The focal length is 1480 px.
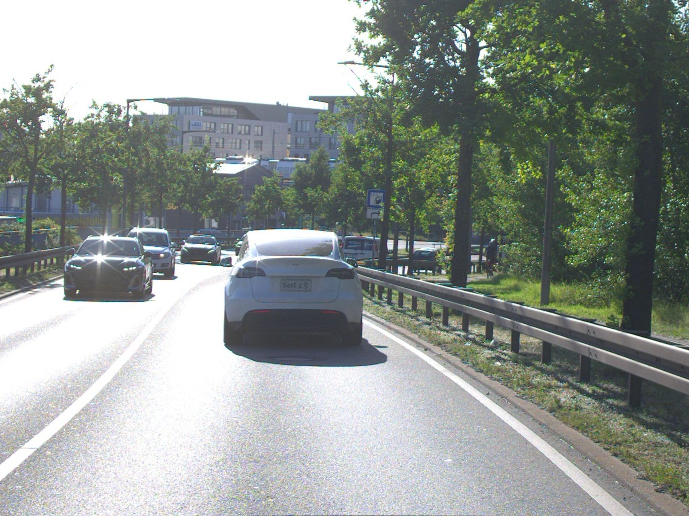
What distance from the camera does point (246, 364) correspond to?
17193mm

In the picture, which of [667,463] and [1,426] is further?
[1,426]

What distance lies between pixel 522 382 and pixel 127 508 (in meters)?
7.12

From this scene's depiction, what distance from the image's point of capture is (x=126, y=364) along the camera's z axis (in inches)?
674

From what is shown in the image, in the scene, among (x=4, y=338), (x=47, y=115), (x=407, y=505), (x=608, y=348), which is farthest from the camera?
(x=47, y=115)

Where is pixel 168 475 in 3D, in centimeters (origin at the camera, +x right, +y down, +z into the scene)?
(-112, 137, 938)

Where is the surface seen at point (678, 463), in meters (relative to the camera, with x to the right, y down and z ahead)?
(2.18, 1.34, 9.61)

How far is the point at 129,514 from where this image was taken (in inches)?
314

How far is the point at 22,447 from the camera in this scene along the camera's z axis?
10651 millimetres

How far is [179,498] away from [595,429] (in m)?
3.81

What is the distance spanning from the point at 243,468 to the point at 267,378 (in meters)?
5.91

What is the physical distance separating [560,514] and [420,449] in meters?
2.52

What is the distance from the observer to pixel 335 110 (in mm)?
38589

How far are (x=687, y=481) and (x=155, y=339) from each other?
508 inches

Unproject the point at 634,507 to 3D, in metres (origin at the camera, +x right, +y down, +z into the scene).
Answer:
(1.65, 1.41, 8.38)

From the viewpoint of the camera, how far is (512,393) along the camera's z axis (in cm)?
1407

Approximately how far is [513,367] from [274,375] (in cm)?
263

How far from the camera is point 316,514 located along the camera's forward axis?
809 cm

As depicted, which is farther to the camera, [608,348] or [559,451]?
[608,348]

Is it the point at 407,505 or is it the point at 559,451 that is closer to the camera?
the point at 407,505

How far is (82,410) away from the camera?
12629 millimetres

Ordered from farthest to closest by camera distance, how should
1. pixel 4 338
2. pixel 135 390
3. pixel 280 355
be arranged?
pixel 4 338 > pixel 280 355 > pixel 135 390

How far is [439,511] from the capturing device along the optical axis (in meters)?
8.15
